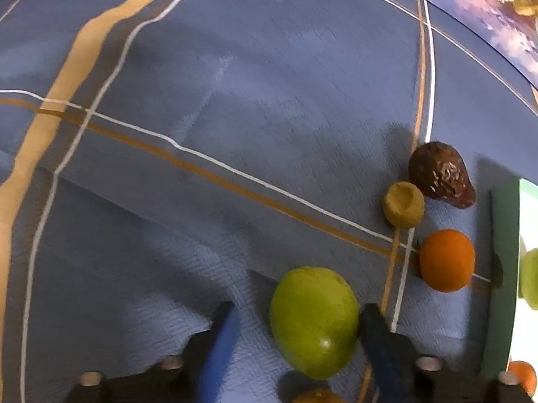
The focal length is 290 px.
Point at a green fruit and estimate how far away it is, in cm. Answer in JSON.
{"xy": [314, 315], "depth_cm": 10.2}
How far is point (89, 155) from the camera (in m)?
0.11
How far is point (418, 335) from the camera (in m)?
0.14
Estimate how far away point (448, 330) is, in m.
0.15
